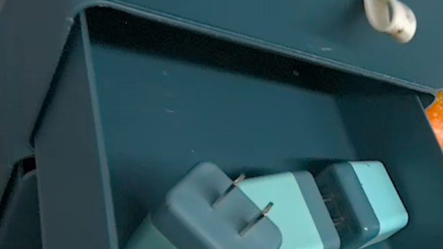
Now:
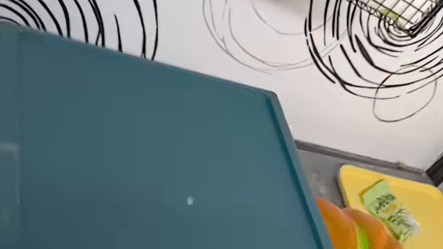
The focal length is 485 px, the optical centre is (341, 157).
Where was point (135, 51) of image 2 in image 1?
out of view
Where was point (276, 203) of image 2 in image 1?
out of view
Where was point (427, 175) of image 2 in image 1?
out of view
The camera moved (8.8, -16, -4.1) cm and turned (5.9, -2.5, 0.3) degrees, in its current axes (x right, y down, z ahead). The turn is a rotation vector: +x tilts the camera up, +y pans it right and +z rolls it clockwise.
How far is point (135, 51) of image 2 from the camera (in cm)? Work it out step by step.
Match in image 1: out of view, so can't triangulate
Estimated depth ≈ 58.4 cm
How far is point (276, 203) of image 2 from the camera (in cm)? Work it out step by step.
Match in image 1: out of view, so can't triangulate
Estimated depth ≈ 30.5 cm
